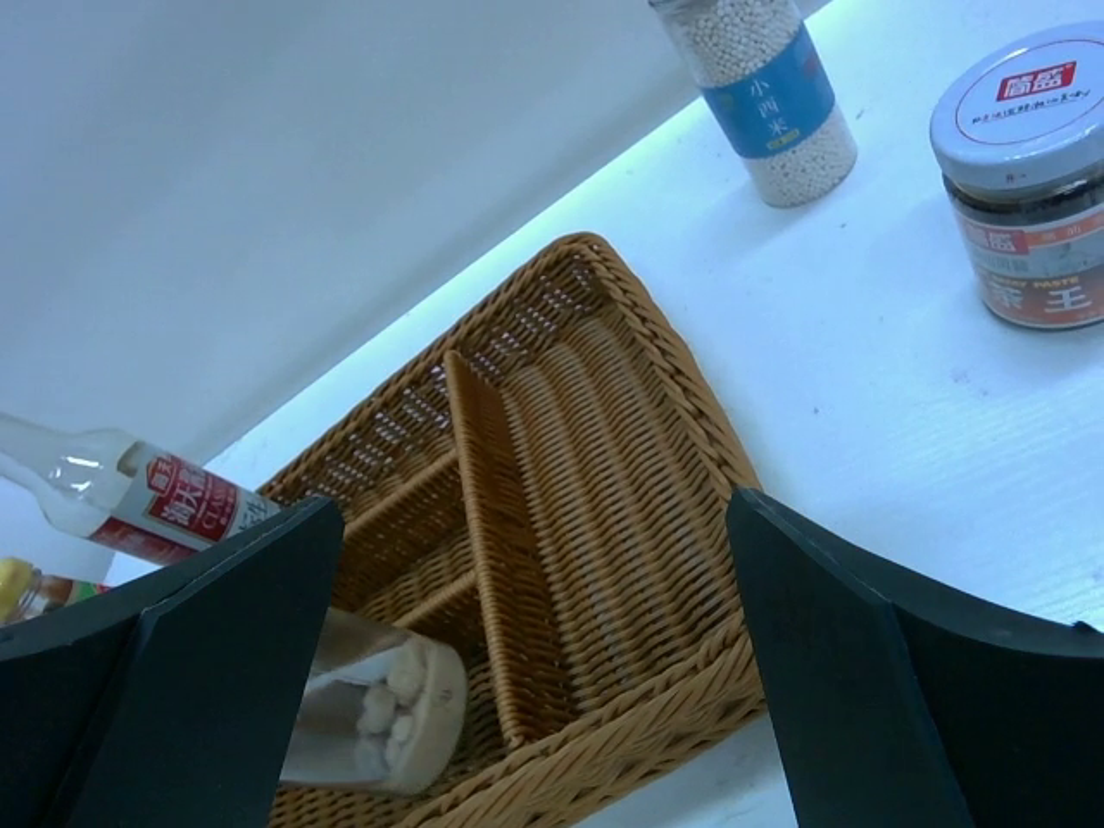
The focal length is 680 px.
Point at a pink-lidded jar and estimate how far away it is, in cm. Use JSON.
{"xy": [1018, 128], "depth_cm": 21.7}
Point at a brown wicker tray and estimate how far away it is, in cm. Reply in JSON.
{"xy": [530, 483], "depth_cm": 40.1}
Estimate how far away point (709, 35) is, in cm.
33.0
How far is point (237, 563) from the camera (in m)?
0.102
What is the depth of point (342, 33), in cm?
49.7
